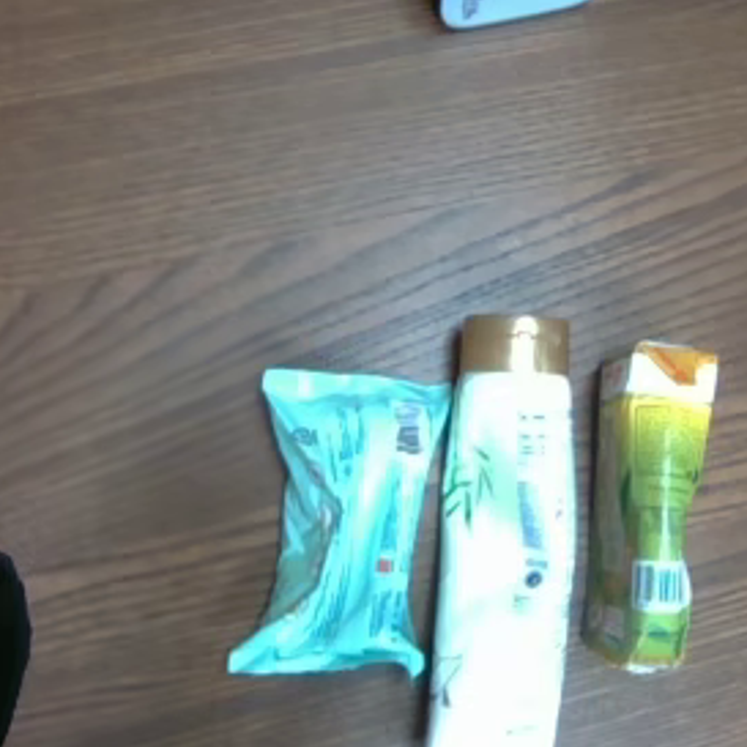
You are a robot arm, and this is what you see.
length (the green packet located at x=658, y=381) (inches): 5
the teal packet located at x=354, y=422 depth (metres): 0.38
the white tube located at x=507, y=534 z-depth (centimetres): 37
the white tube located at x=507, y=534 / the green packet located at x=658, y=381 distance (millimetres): 90
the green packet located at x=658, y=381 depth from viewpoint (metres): 0.38
